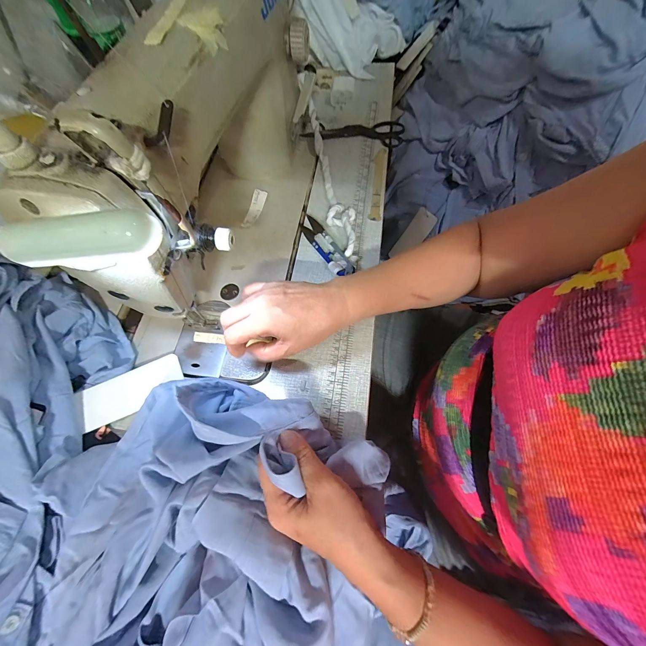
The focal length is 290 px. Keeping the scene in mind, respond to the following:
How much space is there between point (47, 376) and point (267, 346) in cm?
23.6

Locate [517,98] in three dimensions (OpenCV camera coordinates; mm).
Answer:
(300, -347, 450)

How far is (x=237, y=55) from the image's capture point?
0.282 m

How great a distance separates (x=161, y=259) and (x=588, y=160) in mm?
592

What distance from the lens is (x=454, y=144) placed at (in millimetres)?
519

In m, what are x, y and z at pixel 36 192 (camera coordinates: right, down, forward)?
(-0.155, -0.071, 0.159)

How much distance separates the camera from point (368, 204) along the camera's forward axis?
434 mm

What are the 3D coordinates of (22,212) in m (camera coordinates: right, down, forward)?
(-0.172, -0.063, 0.167)

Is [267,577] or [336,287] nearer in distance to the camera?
[267,577]

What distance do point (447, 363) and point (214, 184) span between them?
0.439 metres

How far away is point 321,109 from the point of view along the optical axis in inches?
22.30

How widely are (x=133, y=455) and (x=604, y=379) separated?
0.382 metres

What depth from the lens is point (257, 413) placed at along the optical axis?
0.252 metres

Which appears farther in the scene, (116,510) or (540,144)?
(540,144)

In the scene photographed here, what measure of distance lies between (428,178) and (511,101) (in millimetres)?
153

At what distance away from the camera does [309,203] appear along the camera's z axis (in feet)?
1.442

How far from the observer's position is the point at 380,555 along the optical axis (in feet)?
0.689

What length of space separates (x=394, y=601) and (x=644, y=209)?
32.2 centimetres

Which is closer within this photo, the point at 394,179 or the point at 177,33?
the point at 177,33

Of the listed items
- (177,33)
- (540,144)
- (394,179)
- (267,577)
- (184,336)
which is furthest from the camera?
(394,179)

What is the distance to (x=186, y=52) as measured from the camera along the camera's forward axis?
22.8cm

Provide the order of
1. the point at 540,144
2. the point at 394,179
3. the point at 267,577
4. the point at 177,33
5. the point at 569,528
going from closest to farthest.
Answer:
the point at 569,528
the point at 267,577
the point at 177,33
the point at 540,144
the point at 394,179

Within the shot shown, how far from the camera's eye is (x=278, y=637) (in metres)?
0.201
